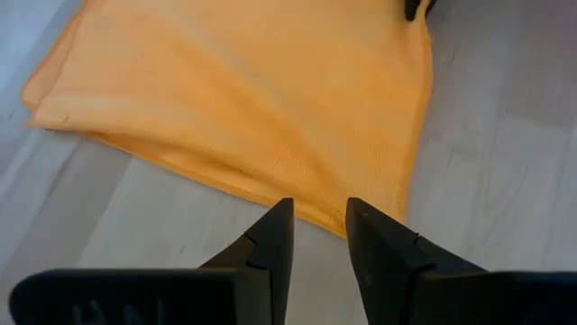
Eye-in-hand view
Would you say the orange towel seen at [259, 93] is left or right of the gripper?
left
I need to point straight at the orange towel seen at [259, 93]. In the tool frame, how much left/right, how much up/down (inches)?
left by 1.3 inches, up by 1.3 inches
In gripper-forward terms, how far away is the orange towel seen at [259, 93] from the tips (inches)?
4.6 inches
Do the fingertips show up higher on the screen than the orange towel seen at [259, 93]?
no
